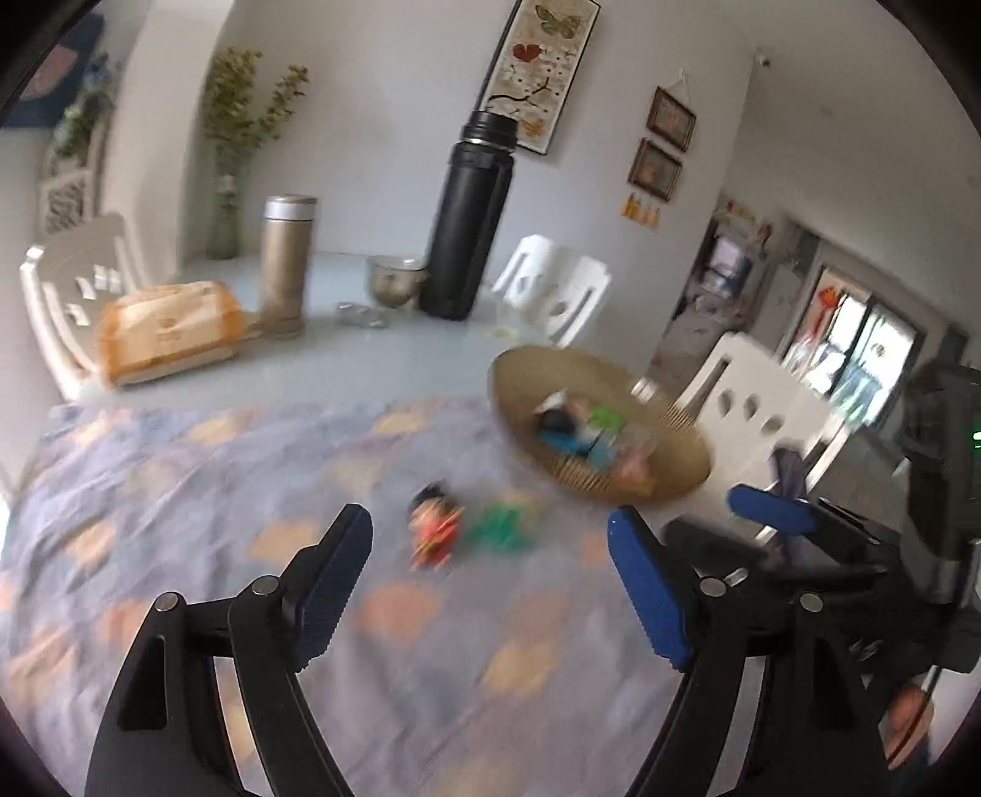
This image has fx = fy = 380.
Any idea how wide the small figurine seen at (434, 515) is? 0.038 m
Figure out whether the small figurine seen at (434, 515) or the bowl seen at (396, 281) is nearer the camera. The small figurine
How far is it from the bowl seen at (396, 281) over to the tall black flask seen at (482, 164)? 0.247 m
